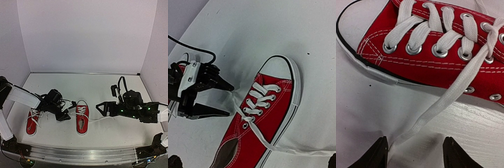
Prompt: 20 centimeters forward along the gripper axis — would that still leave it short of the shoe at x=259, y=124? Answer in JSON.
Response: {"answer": false}

